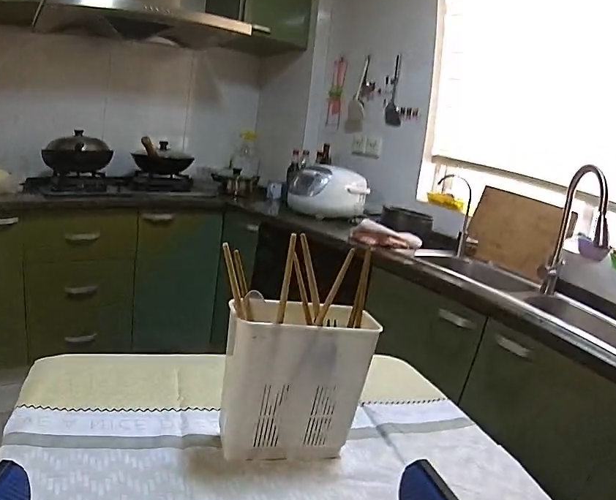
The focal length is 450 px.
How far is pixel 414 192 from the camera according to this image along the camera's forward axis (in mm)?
1899

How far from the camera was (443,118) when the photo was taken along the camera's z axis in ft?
5.995

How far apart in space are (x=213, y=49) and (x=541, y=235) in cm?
191.1

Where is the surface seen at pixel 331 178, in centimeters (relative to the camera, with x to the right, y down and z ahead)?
(9.9, -28.4, 178.1)

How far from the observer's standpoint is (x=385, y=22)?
1967 millimetres

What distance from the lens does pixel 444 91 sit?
1.810 meters

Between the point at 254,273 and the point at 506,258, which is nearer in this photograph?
the point at 506,258

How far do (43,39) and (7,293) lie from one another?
1.267 metres

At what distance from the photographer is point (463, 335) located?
3.536 ft

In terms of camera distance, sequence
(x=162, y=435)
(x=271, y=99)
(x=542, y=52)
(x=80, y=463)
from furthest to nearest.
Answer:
1. (x=271, y=99)
2. (x=542, y=52)
3. (x=162, y=435)
4. (x=80, y=463)

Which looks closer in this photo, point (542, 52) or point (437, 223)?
point (542, 52)

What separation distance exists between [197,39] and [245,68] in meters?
0.470

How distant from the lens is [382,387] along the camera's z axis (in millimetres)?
650

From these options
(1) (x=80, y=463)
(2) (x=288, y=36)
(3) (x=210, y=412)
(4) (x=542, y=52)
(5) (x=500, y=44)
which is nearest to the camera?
(1) (x=80, y=463)

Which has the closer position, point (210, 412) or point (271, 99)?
point (210, 412)

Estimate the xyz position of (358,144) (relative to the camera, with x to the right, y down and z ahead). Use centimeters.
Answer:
(25.5, -51.1, 213.0)

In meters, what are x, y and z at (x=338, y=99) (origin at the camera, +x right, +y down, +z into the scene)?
(0.178, -0.770, 2.221)

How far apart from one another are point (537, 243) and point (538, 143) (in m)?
0.385

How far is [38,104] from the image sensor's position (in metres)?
1.810

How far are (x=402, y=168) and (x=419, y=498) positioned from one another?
1941 mm

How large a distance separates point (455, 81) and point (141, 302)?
1664 mm

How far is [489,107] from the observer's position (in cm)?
165.7

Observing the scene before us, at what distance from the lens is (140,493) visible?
1.126 feet
